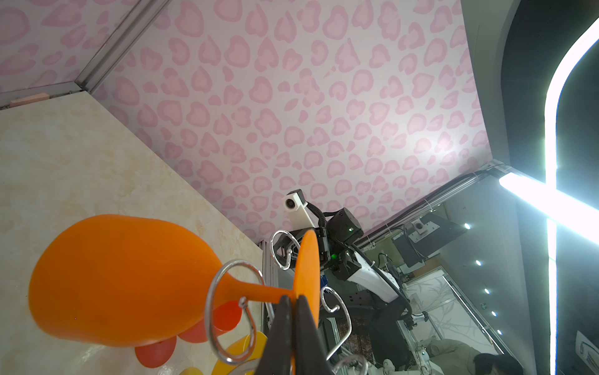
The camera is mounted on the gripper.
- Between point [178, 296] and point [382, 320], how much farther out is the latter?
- 46.3 cm
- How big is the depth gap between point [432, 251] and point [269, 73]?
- 15.4 cm
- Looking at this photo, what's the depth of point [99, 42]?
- 49.3 cm
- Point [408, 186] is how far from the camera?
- 85.9 cm
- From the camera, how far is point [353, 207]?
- 88.6 cm
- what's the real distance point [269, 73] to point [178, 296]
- 61.0 cm
